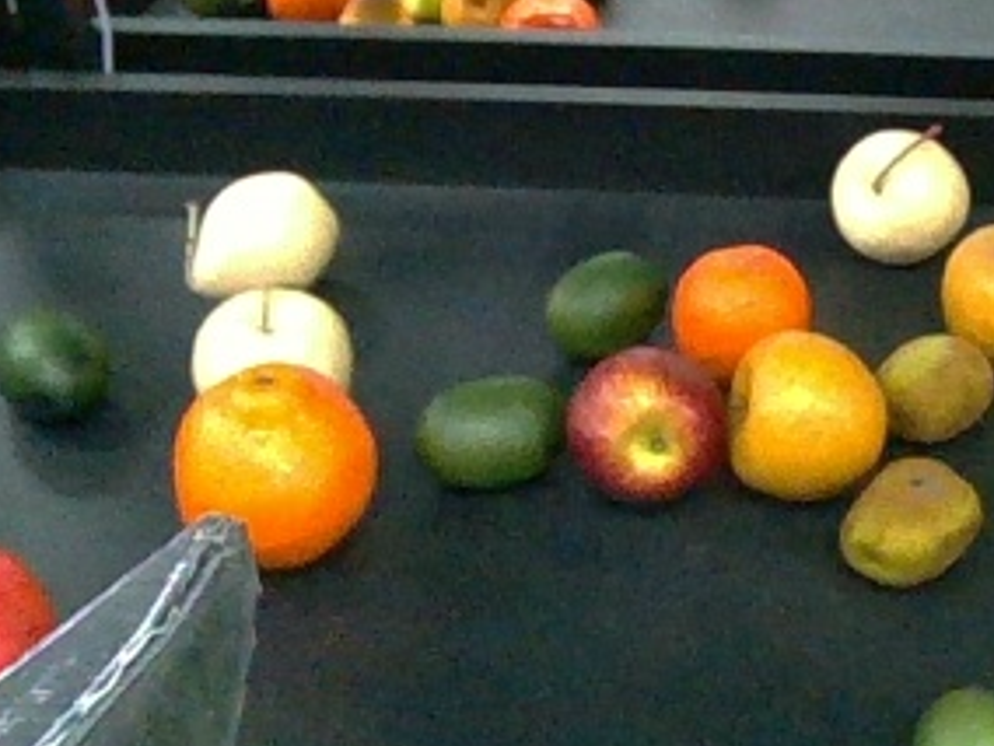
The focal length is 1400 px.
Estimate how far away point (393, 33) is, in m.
1.078
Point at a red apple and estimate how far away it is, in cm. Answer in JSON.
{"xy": [645, 415], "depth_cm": 69.0}
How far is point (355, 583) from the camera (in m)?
0.674
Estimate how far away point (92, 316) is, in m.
0.870
